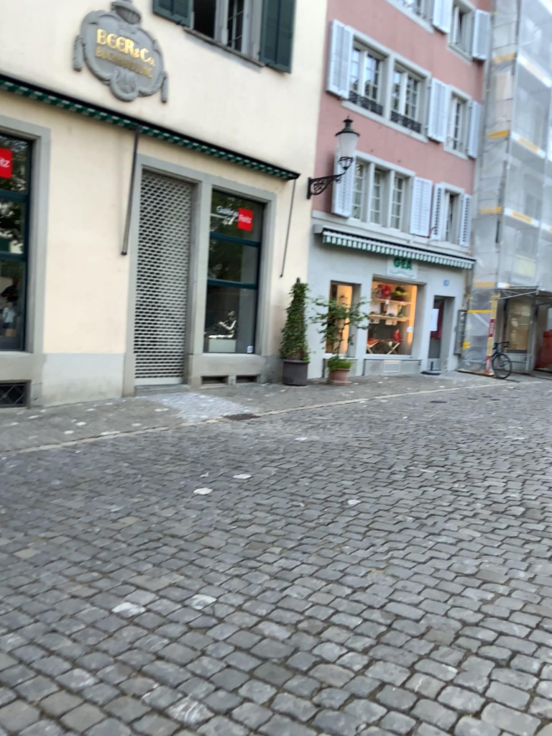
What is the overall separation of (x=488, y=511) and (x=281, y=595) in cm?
196

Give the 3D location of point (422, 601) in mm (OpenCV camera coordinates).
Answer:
(704, 1138, 2945)

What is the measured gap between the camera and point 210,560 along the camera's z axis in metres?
3.50

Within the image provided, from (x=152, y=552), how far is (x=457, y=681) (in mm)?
1972

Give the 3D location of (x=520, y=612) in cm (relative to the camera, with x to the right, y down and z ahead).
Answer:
(113, 115, 283)

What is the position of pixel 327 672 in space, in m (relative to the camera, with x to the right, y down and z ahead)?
(0.20, 1.19, 2.36)

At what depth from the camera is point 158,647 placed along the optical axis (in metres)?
2.57

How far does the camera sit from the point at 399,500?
4.60m

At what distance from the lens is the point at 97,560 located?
353 cm

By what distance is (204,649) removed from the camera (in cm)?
254

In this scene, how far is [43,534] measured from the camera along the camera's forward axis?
3943 millimetres

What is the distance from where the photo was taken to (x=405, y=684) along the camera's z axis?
2.27m

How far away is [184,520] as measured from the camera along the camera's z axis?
423 centimetres

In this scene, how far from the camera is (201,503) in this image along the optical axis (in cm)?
465
